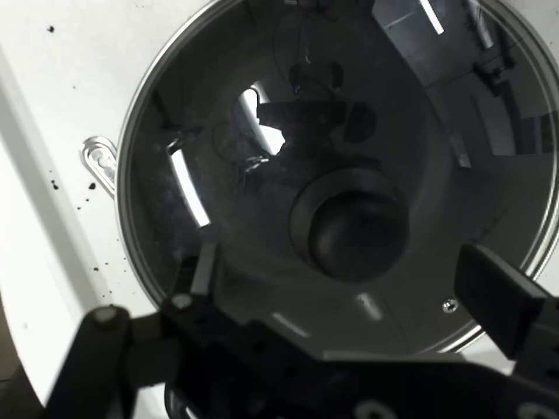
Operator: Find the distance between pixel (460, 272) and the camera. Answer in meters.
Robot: Approx. 0.163 meters
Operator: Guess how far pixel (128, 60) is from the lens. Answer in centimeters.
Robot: Approx. 31.4 centimeters
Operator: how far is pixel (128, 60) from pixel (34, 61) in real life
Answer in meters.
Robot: Approx. 0.071 meters
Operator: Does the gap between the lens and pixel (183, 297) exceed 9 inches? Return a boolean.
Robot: False
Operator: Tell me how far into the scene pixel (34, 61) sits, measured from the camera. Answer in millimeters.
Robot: Approx. 311 millimeters
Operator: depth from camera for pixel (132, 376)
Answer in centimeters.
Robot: Approx. 10.6 centimeters
